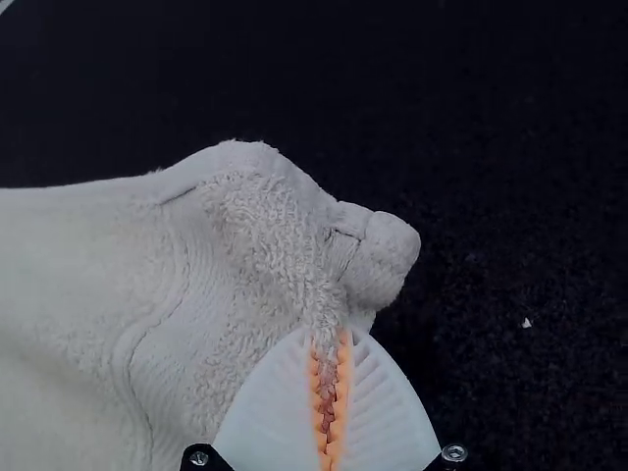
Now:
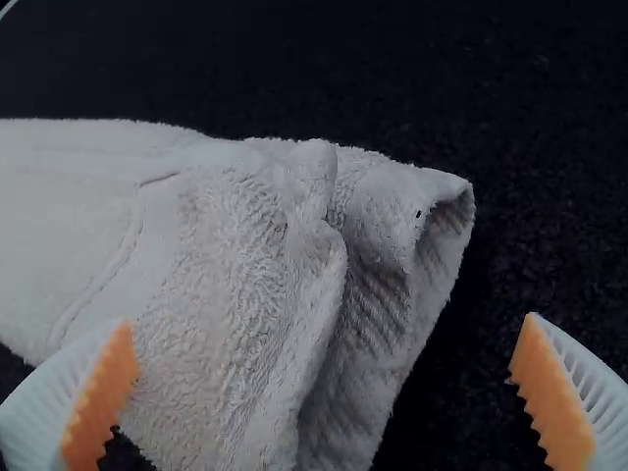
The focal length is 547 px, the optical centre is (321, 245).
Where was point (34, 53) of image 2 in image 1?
out of view
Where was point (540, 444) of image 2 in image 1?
on the gripper
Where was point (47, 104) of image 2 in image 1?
out of view
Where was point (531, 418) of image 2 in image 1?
on the gripper
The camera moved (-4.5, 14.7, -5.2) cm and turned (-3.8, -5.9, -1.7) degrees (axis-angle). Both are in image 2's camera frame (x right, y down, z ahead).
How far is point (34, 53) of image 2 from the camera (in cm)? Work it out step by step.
Same point in image 1: out of view, so can't triangulate
Depth: about 36.4 cm
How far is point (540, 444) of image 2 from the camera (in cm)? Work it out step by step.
Same point in image 1: it moves with the camera, so can't triangulate
Depth: about 9.7 cm
